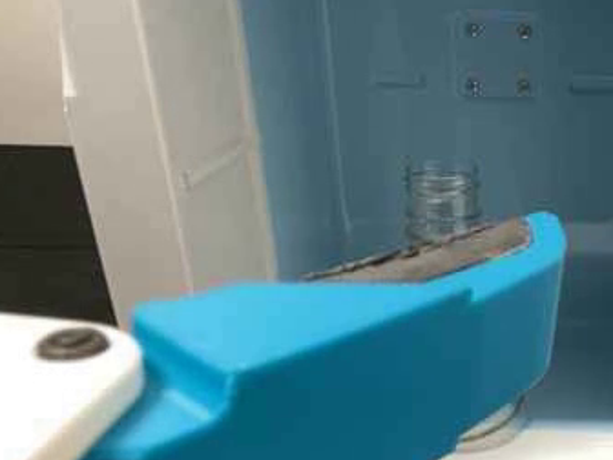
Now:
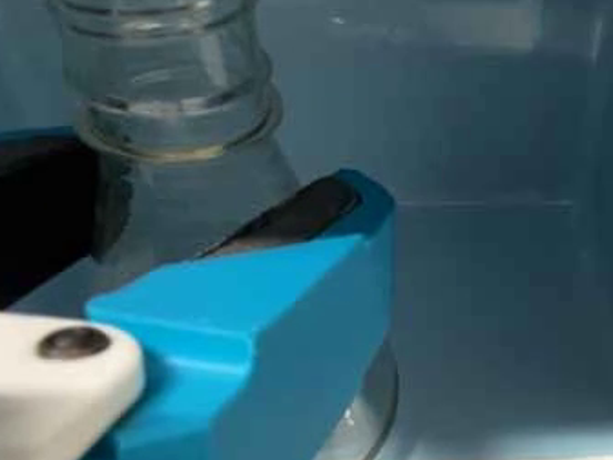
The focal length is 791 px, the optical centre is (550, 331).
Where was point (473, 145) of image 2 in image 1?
[571, 286]
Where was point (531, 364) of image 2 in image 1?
[602, 393]
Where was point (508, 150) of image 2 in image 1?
[591, 289]
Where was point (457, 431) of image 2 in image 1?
[557, 420]
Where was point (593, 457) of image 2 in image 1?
out of view
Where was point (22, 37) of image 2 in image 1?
[349, 230]
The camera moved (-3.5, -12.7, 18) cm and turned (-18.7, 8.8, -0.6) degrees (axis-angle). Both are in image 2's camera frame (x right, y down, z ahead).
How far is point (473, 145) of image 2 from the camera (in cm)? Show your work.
In image 1: (571, 286)
Lens distortion: small
Corrected for the turn = (571, 286) rotated by (18.7, -8.8, 0.6) degrees = (447, 10)
Parallax in y = 10 - 145 = -135 px
Pixels from centre = 10 - 331 = -321 px
Depth = (focal length × move down - pixels from centre × move ahead) / parallax = (791 × (-12.7) - (-321) × 18) / (-135) = (-10045.7 - (-5778)) / (-135) = -4267.7 / (-135) = 31.6 cm
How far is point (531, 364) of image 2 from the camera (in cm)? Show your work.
In image 1: (602, 393)
Lens distortion: small
Corrected for the turn = (602, 393) rotated by (18.7, -8.8, 0.6) degrees = (480, 130)
Parallax in y = 130 - 364 = -234 px
Pixels from centre = 130 - 331 = -201 px
Depth = (focal length × move down - pixels from centre × move ahead) / parallax = (791 × (-12.7) - (-201) × 18) / (-234) = (-10045.7 - (-3618)) / (-234) = -6427.7 / (-234) = 27.5 cm
